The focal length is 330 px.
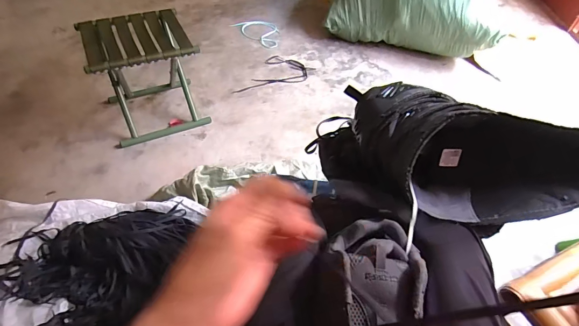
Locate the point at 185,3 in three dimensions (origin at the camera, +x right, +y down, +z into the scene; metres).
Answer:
(-0.550, -0.843, 1.723)

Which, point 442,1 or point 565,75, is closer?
point 442,1

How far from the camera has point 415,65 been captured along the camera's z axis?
155.1 centimetres

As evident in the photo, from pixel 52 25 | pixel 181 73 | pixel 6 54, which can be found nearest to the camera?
pixel 181 73

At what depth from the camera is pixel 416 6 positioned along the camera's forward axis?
4.523ft

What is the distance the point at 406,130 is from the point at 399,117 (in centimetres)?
4.2

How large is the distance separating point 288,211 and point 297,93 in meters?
1.142

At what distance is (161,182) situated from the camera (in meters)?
0.972

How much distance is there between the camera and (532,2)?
2.113 m

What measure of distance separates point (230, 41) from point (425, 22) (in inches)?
34.91

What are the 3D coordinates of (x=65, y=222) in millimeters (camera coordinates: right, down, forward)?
(-583, 156, 849)

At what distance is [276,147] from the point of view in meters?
1.133

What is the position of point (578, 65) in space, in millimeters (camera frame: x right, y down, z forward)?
(1466, -493, 1657)

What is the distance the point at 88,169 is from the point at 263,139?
569 millimetres

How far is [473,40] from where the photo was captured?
1.367 metres

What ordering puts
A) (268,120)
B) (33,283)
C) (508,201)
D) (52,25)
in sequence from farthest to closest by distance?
(52,25) > (268,120) > (33,283) > (508,201)

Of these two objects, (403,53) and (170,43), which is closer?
(170,43)

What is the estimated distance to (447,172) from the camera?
464 mm

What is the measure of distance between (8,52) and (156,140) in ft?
2.924

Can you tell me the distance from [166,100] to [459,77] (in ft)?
4.245

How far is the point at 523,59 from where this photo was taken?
5.876 feet

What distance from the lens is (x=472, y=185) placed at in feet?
1.478

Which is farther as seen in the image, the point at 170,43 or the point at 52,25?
the point at 52,25
